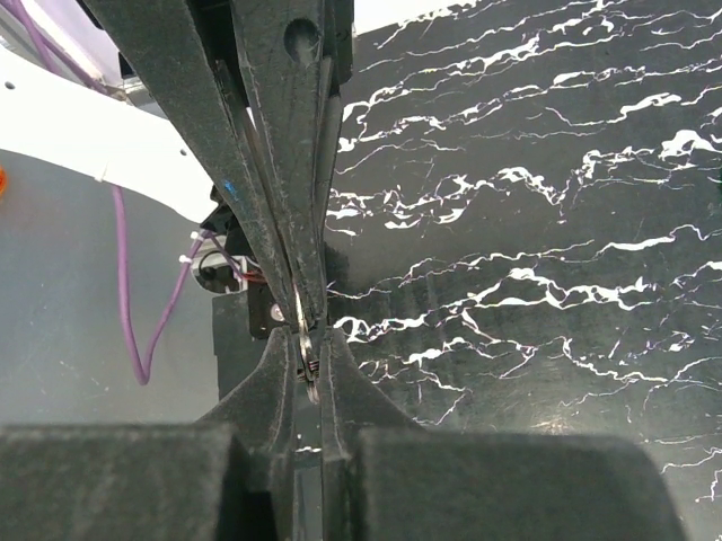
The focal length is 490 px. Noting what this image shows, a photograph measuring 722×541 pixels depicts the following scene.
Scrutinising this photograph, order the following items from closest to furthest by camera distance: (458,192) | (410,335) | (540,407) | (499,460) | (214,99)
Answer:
1. (499,460)
2. (214,99)
3. (540,407)
4. (410,335)
5. (458,192)

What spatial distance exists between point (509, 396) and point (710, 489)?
0.148 meters

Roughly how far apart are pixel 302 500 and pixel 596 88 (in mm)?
494

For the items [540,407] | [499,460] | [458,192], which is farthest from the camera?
[458,192]

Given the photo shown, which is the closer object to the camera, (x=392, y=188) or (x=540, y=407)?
(x=540, y=407)

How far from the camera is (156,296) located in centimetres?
53.3

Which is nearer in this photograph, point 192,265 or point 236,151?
point 236,151

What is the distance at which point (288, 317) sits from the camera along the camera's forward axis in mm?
145

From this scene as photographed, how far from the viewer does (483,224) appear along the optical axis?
19.24 inches

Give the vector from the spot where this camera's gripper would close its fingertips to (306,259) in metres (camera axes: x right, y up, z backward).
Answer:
(0.000, 0.024, 0.011)

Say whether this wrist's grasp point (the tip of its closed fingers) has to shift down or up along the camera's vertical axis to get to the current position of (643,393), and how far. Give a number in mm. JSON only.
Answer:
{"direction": "down", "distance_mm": 78}

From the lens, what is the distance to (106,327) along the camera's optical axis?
1.743 ft

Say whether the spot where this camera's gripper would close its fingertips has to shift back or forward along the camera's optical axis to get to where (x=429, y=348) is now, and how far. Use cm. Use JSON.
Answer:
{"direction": "forward", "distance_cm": 30.6}

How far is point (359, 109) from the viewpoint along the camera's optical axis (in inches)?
22.51

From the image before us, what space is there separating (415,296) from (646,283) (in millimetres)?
196

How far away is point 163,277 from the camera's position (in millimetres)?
540

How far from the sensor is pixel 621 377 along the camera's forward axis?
0.416 m

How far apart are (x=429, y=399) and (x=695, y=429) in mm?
200

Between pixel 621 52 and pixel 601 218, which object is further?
pixel 621 52

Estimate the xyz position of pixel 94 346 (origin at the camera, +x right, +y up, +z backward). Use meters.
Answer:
(-0.302, -0.086, -0.526)

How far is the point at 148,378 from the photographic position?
19.61 inches

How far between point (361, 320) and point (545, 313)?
6.49 inches

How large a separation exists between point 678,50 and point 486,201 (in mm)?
245

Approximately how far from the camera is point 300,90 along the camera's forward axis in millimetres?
113

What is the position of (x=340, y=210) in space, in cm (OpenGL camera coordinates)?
(-2.3, 6.5, -52.7)

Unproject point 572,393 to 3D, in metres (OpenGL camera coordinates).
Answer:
(0.173, -0.102, -0.418)

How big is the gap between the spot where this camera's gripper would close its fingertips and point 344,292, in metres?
0.343
